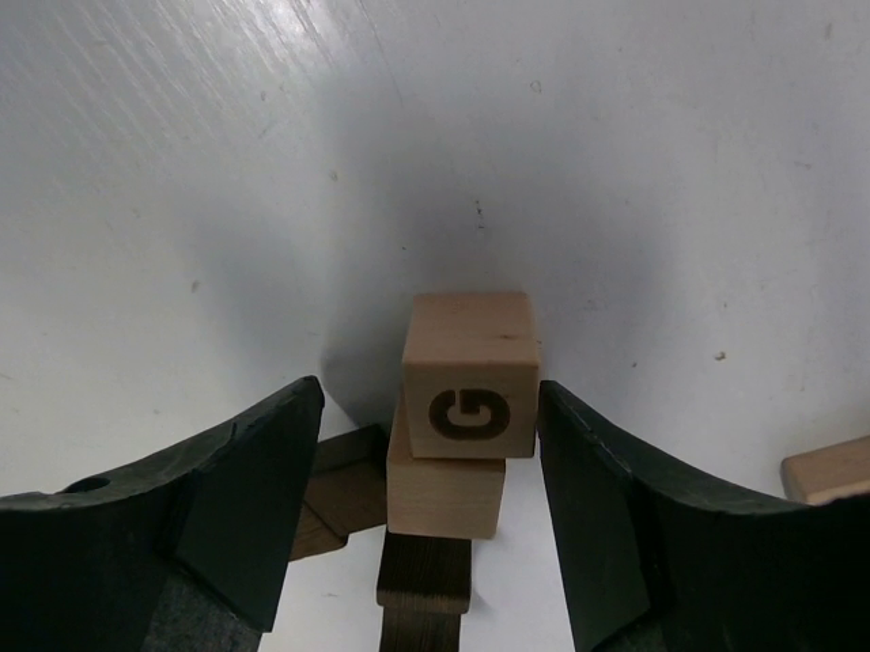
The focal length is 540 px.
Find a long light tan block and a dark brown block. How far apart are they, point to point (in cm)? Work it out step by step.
Long light tan block: pixel (469, 360), depth ≈ 11.4 cm
Dark brown block: pixel (424, 576), depth ≈ 17.1 cm
Offset in the image plane ≈ 7.5 cm
Depth offset = 17.1 - 11.4 = 5.7 cm
Straight-line distance = √(offset in the image plane² + depth offset²) = √(7.5² + 5.7²) = 9.4 cm
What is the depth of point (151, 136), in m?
0.118
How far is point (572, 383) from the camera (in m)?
0.151
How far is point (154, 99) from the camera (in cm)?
11.4
